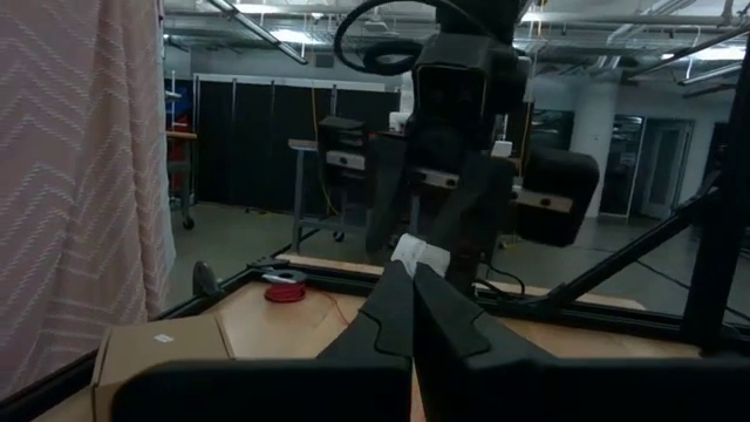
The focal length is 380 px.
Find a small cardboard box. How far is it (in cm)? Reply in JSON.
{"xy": [152, 344], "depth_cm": 34.7}
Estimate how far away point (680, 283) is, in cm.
325.6
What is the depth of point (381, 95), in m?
4.53
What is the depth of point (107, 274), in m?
1.10
